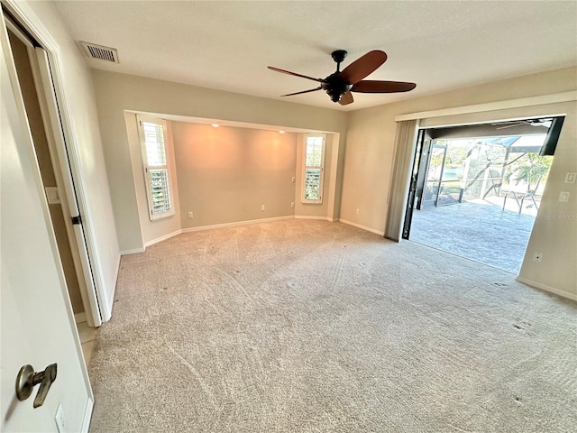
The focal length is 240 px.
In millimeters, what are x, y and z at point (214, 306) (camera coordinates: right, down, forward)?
(-756, 911, 2398)

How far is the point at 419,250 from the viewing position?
396 centimetres

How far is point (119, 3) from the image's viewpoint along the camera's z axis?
1.70 m

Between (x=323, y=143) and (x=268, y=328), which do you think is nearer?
(x=268, y=328)

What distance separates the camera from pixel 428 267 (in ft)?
11.0

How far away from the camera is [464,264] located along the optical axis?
345cm

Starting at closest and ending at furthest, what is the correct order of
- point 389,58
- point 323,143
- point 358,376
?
1. point 358,376
2. point 389,58
3. point 323,143

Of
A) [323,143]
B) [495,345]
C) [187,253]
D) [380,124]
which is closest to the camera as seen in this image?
[495,345]

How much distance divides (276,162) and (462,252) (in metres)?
3.88

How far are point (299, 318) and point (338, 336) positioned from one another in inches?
15.4

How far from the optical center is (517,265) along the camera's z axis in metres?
3.44

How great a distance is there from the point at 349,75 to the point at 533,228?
2978 millimetres

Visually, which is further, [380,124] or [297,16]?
[380,124]

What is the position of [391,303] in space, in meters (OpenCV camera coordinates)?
(1.10, 0.92, 2.51)

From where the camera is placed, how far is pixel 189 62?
265cm

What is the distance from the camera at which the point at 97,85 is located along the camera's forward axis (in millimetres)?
2939

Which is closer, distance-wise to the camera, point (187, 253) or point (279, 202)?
point (187, 253)

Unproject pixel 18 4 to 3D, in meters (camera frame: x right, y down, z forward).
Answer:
(-1.39, -1.09, 1.22)

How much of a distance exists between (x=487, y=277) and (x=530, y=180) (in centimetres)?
628

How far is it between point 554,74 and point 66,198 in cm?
491

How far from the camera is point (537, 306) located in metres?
2.52

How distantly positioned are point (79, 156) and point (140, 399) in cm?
186

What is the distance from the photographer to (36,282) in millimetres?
894
